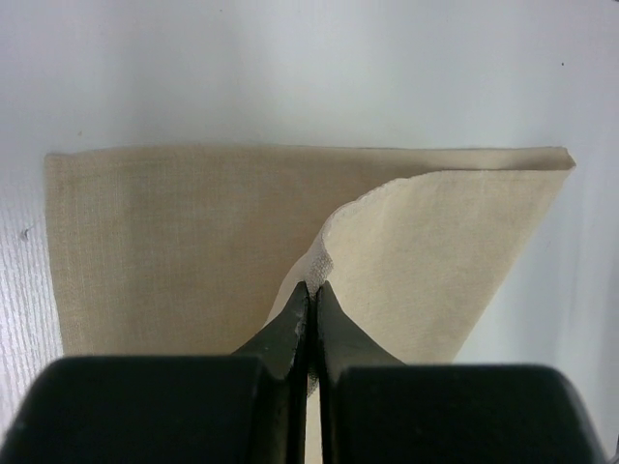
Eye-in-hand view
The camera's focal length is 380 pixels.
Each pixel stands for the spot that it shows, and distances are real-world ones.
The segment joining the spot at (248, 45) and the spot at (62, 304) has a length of 183 millimeters.
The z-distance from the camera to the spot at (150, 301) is 226 millimeters.
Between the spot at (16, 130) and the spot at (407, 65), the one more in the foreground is the spot at (16, 130).
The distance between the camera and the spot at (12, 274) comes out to 190 millimeters.
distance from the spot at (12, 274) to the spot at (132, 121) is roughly 99 millimeters
